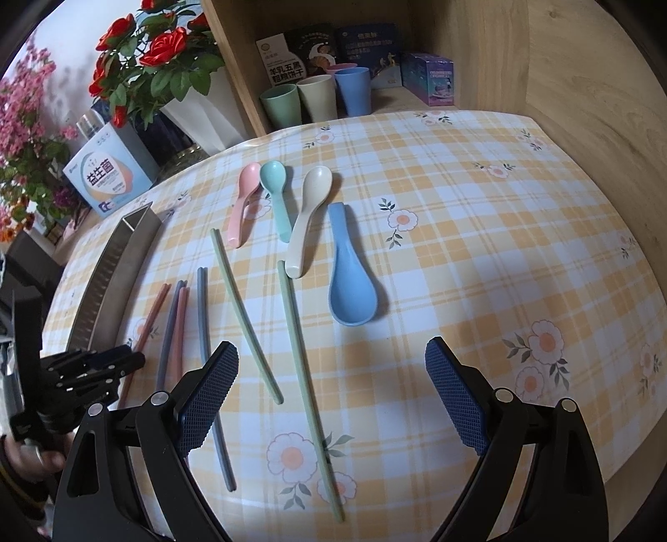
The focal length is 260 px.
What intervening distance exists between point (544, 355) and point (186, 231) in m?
0.429

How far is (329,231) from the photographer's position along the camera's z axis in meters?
0.257

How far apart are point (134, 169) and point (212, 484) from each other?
0.695 metres

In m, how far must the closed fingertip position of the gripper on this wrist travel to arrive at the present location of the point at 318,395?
0.065

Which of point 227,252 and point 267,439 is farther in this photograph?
point 227,252

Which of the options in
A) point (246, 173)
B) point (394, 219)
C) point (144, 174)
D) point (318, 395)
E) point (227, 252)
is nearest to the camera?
point (318, 395)

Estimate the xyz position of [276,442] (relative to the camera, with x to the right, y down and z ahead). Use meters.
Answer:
(-0.038, 0.120, 0.156)

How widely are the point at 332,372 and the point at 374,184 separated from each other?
0.696 ft

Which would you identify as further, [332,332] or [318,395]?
[332,332]

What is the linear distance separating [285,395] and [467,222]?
0.227 meters

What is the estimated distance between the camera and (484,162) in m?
0.275

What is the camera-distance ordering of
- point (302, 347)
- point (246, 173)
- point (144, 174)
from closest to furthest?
1. point (302, 347)
2. point (246, 173)
3. point (144, 174)

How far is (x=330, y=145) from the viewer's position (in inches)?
14.18

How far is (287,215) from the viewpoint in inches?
10.30

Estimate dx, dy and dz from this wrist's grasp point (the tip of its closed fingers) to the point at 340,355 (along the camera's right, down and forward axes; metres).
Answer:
(0.007, 0.022, 0.056)

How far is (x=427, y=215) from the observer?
241 millimetres

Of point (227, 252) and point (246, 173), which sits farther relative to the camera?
point (246, 173)

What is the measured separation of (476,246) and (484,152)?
18.8 cm

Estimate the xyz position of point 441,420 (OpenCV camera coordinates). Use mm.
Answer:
(75, 96, 142)

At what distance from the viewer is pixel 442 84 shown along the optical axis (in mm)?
395

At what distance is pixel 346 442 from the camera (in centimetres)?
14.9

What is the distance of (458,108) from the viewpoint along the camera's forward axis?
16.61 inches

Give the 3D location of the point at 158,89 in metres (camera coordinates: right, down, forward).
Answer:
(-0.261, -0.288, 0.248)

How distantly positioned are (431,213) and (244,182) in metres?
0.249

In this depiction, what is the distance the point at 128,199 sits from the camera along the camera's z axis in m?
0.544

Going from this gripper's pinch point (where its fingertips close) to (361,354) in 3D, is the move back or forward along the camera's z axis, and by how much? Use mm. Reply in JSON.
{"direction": "forward", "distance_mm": 53}

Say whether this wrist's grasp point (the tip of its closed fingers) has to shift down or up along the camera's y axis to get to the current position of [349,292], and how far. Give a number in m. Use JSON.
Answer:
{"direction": "up", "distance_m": 0.024}
